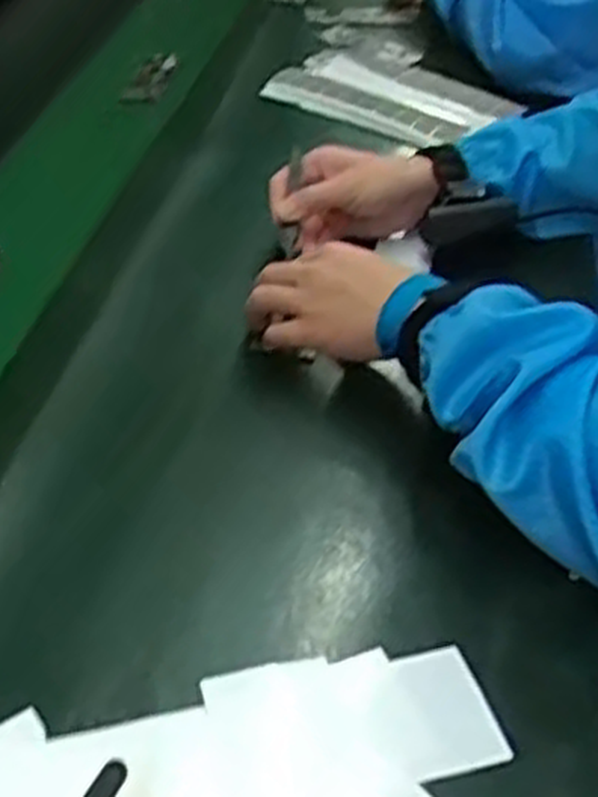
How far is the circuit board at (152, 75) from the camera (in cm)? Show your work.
Edge pixels: (172, 52), (134, 103)
Physical size ≈ 6.6 cm
Apparent size = √((172 − 134)² + (103 − 52)²) = 64 px
Focal length ≈ 1020 px
Depth = focal length × physical size ÷ apparent size = 1020 × 6.6 ÷ 64 = 105.2 cm
